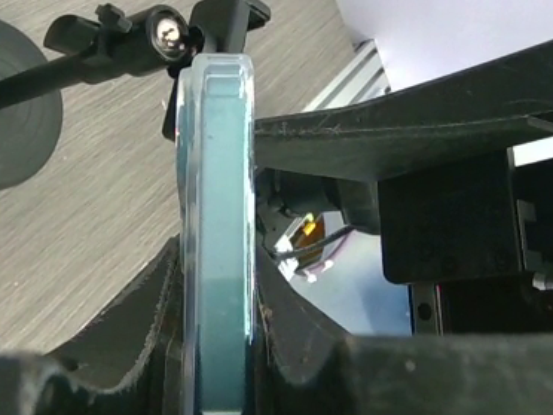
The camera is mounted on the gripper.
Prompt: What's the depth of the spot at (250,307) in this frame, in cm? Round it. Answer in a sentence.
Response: The camera sees the spot at (250,307) at a depth of 10 cm.

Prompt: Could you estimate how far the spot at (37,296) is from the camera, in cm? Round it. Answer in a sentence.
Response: Looking through the camera, the spot at (37,296) is about 38 cm away.

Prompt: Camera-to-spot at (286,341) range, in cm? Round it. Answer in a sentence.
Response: The picture puts the spot at (286,341) at a depth of 8 cm.

